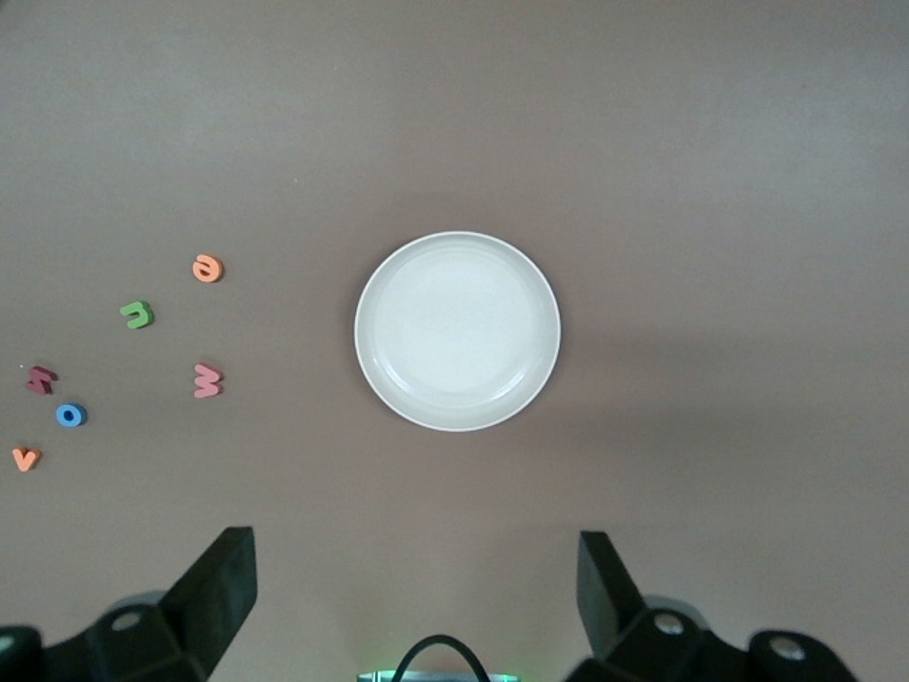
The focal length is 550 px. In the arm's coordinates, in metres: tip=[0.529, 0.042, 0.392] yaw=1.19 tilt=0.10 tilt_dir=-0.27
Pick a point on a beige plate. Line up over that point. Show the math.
Beige plate: pixel (459, 330)
Going straight down, the gripper lands at: (438, 317)
Gap right in the picture ≈ 0.021 m
Gap up in the picture ≈ -0.014 m
Picture right, in the arm's axes = (cos(yaw), sin(yaw)) = (cos(1.19), sin(1.19)) = (0.372, 0.928)
Picture up, in the arm's axes = (-sin(yaw), cos(yaw)) = (-0.928, 0.372)
Move = gap right * picture right + gap up * picture up = 0.021 * (0.372, 0.928) + (-0.014) * (-0.928, 0.372) = (0.021, 0.014) m
New position = tip + move = (0.529, 0.042) + (0.021, 0.014) = (0.550, 0.056) m
Distance to move = sqrt(0.021^2 + 0.014^2) = 0.025 m
Lined up to begin with (within 0.02 m)? 0.025 >= 0.02, so no
